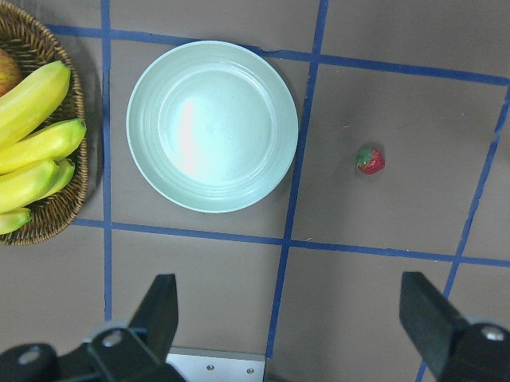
Between the red strawberry at [369, 159] and the plate at [211, 119], which is tinier in actual size?
The red strawberry
Would the red strawberry at [369, 159] have to shift to the right or to the left to be centred horizontally in the shot?
Left
I need the plate at [211, 119] at the red strawberry at [369, 159]. Do I move it left or right in the picture?
Right
